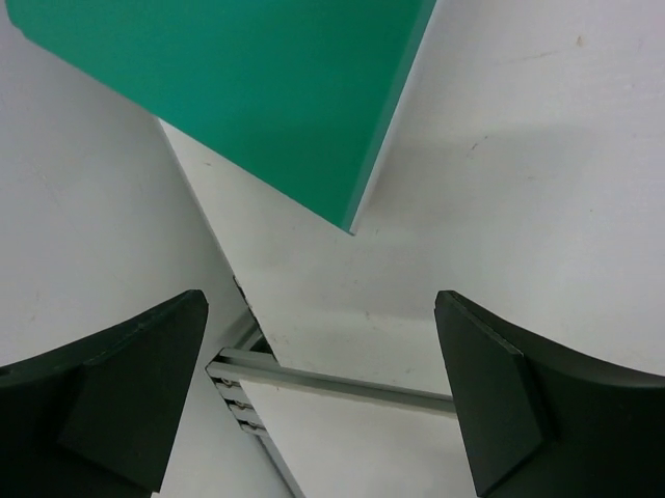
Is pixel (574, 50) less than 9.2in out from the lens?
yes
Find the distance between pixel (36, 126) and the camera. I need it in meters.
approx. 0.265m
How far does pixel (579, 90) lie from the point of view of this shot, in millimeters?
approx. 133mm
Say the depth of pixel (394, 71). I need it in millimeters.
approx. 140mm
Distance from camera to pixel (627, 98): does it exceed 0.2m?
no
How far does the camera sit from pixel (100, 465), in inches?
approx. 3.3in
